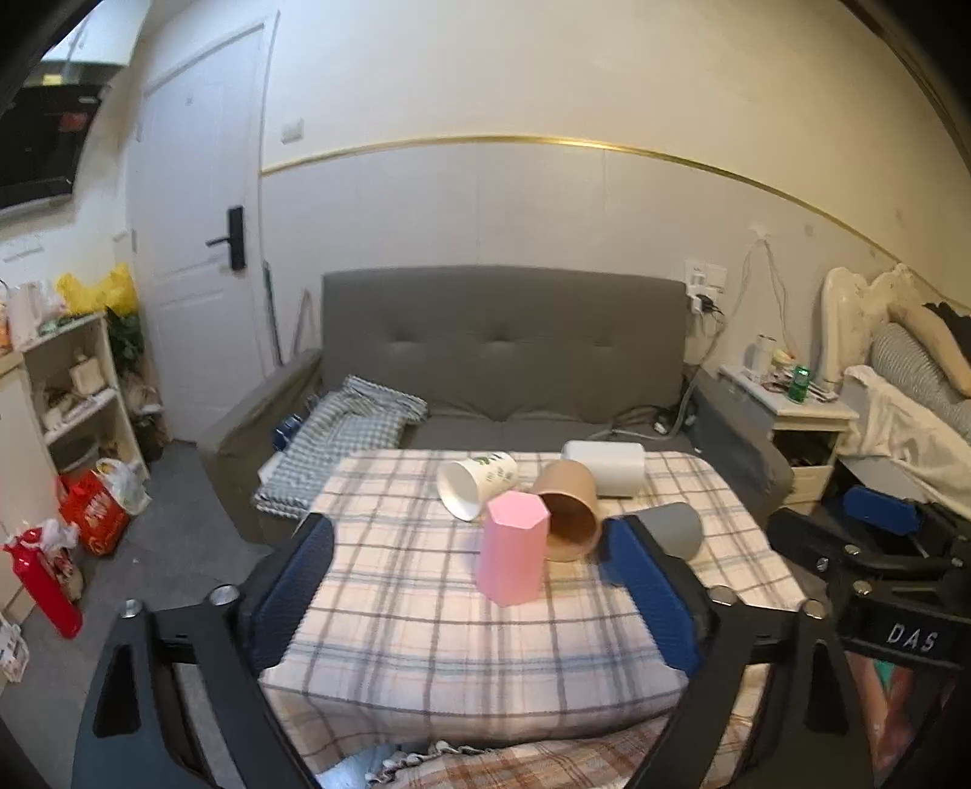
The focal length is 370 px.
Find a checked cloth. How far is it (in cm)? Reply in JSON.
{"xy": [399, 653], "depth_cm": 26.5}
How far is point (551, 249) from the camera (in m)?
1.06
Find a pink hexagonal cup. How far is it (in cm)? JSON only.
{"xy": [517, 519], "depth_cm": 29.3}
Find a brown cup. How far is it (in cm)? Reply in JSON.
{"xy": [564, 486], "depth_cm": 35.2}
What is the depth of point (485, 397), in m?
1.11
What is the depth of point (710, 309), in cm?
98.8
